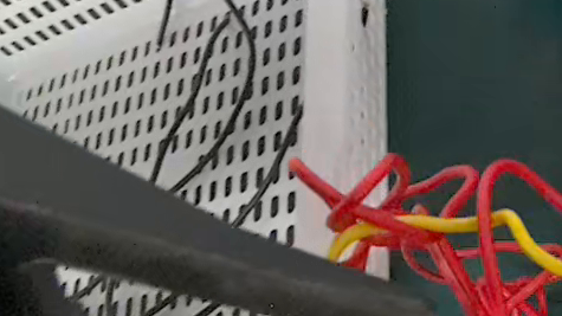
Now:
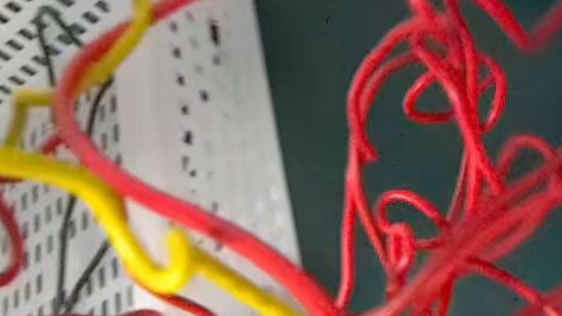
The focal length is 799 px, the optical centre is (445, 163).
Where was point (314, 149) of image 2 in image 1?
[417, 141]
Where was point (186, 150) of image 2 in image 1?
[346, 118]
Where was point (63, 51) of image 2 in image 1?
out of view
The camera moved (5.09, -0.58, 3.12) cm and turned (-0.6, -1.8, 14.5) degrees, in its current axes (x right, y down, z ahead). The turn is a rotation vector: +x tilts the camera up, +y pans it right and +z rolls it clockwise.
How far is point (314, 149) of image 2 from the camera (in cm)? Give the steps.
Match in image 1: (417, 141)
Lens distortion: small
With the camera's turn undone = (417, 141) rotated by (0.6, 1.8, -14.5) degrees = (436, 137)
Shift in x = 436 - 314 = 122 px
Pixels from centre = 436 - 445 = -9 px
Depth = (focal length × move right - pixels from centre × move ahead) / shift = (799 × 5.09 - (-9) × 3.12) / 122 = (4066.91 - (-28.08)) / 122 = 4094.99 / 122 = 33.6 cm
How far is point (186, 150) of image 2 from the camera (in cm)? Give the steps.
Match in image 1: (346, 118)
Lens distortion: small
With the camera's turn undone = (346, 118) rotated by (0.6, 1.8, -14.5) degrees = (362, 133)
Shift in x = 362 - 186 = 176 px
Pixels from centre = 362 - 445 = -83 px
Depth = (focal length × move right - pixels from centre × move ahead) / shift = (799 × 5.09 - (-83) × 3.12) / 176 = (4066.91 - (-258.96)) / 176 = 4325.87 / 176 = 24.6 cm
